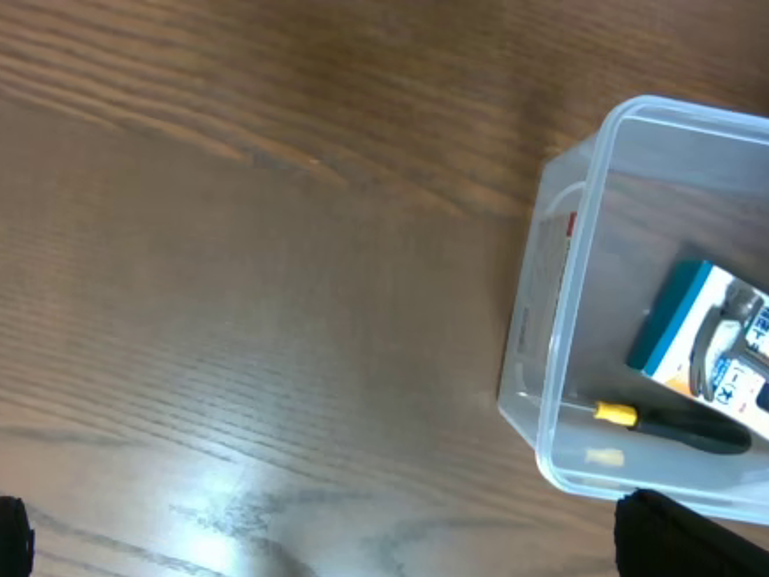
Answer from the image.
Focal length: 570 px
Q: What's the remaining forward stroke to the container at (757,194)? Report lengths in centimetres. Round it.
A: 29 cm
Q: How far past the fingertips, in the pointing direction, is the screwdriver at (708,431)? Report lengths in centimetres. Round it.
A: 22 cm
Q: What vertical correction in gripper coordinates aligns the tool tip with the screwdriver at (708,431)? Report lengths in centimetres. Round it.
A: down: 15 cm
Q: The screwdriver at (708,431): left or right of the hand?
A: right
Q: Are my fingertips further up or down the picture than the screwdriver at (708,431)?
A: down
